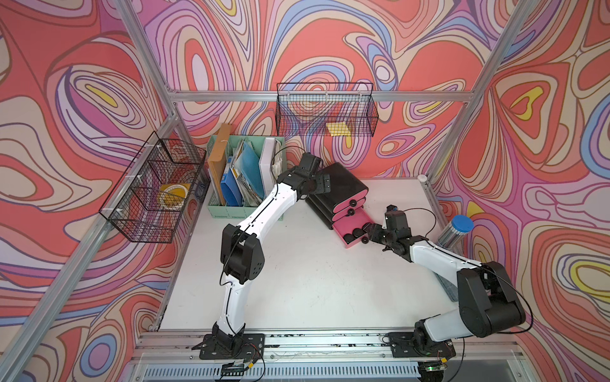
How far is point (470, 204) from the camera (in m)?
0.953
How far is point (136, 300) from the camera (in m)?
0.762
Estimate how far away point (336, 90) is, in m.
0.923
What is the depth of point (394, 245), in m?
0.699
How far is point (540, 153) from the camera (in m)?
0.665
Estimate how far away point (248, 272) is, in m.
0.541
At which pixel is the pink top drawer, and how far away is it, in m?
(353, 202), 0.929 m
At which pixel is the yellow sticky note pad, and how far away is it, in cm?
(339, 128), 93.0 cm
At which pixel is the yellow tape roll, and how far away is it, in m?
(172, 196), 0.711 m
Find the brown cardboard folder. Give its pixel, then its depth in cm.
(217, 164), 82.3 cm
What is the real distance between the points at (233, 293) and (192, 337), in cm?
35.8
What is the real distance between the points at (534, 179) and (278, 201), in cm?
74.6
